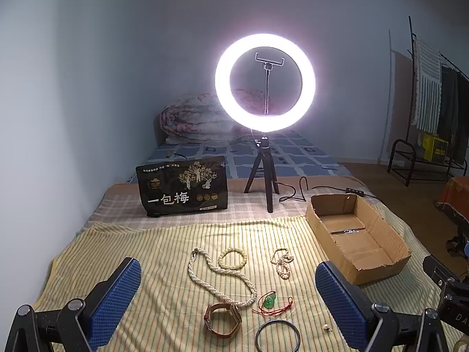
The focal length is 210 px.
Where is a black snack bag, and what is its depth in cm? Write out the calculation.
Pixel: (182, 187)
Opposite edges: (139, 191), (226, 182)
Apparent span = √((226 - 139)² + (191 - 182)²) = 87 px
Actual span ≈ 23.3 cm
Distance from the camera = focal length × actual span / apparent span = 210 × 23.3 / 87 = 56.2 cm
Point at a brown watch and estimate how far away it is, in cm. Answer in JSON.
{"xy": [222, 320], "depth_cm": 29.8}
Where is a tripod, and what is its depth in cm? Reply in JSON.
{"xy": [268, 176], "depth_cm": 56.5}
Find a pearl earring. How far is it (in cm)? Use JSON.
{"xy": [327, 327], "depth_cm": 26.3}
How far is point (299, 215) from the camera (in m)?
0.544
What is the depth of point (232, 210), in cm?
57.7
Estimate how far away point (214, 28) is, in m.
1.257
